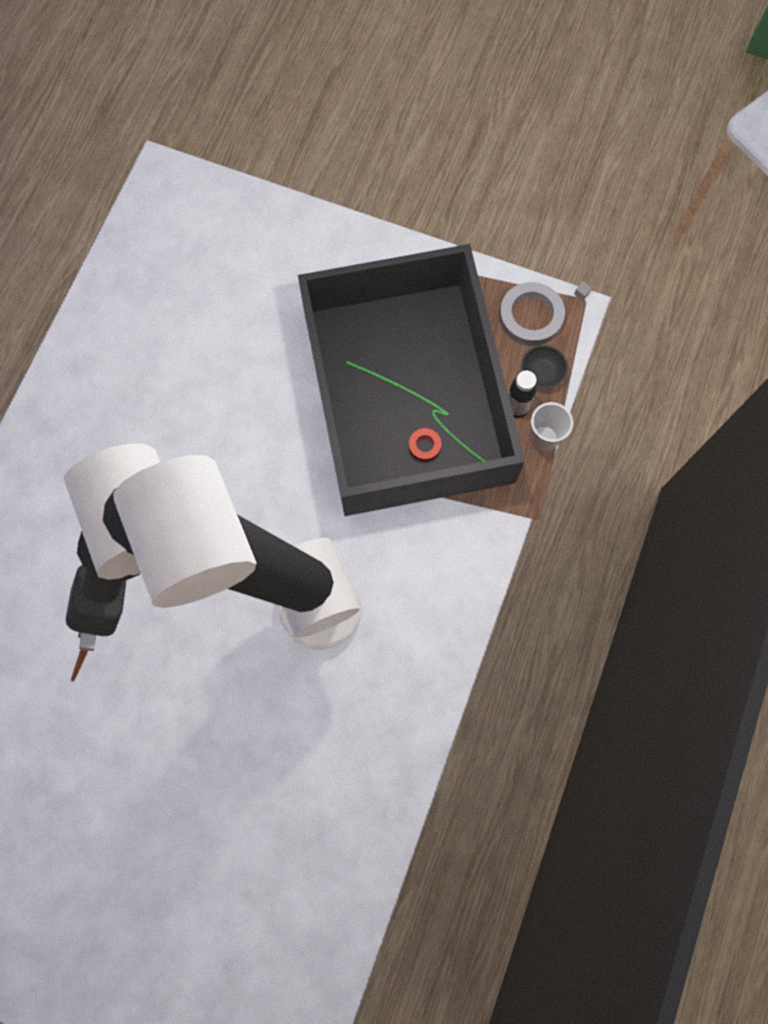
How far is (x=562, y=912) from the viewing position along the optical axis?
189.1 cm

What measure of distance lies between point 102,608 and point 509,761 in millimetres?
1480

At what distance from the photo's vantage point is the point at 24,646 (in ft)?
5.200

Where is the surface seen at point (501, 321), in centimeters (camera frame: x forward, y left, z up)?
(172.1, -21.1, 34.1)

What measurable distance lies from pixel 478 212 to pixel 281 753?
5.901ft

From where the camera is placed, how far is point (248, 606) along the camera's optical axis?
1.602 metres

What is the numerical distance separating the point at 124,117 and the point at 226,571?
2.373 metres

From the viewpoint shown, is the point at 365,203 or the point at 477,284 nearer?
the point at 477,284

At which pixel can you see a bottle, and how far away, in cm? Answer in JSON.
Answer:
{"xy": [522, 393], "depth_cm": 159.2}

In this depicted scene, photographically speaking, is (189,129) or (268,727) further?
(189,129)

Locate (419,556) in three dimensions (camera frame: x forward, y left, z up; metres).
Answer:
(1.623, -0.060, -0.075)

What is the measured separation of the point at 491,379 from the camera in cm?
161.7

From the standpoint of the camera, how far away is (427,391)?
1696 millimetres

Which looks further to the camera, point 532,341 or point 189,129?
point 189,129

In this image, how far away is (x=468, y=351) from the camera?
5.631 ft

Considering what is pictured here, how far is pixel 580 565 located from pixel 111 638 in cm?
131.7

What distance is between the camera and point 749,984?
2227 mm

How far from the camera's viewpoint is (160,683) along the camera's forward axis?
1.569 metres
